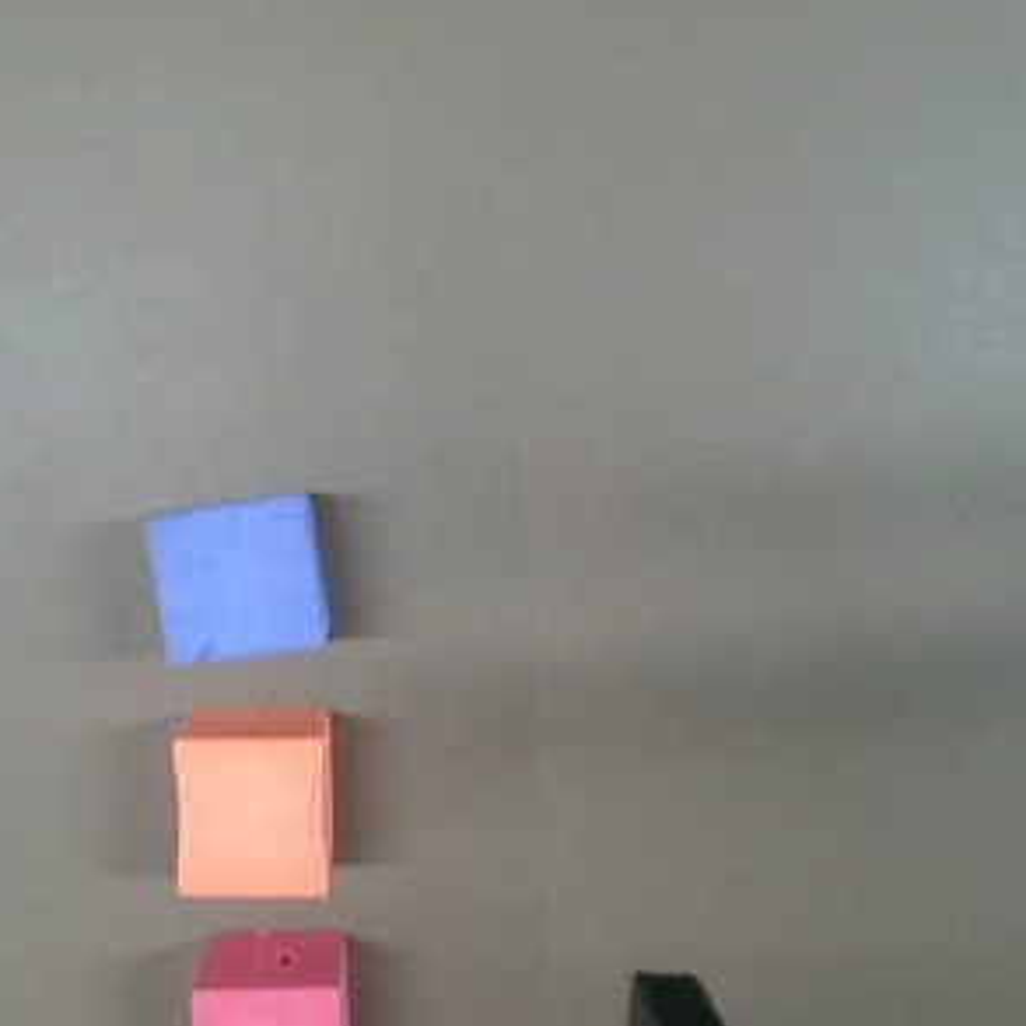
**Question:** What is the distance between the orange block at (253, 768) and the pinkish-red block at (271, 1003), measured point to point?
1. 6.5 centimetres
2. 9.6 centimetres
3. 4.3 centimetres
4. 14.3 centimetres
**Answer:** 2. 9.6 centimetres

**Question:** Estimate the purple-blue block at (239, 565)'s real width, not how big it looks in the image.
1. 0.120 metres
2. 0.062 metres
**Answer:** 2. 0.062 metres

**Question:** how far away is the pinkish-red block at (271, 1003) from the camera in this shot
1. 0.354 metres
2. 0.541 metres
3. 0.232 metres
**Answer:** 2. 0.541 metres

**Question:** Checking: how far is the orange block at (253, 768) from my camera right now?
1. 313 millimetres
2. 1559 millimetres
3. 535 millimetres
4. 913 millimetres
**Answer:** 3. 535 millimetres

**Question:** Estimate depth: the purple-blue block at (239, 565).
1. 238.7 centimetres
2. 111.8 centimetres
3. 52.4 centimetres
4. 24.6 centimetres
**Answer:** 3. 52.4 centimetres

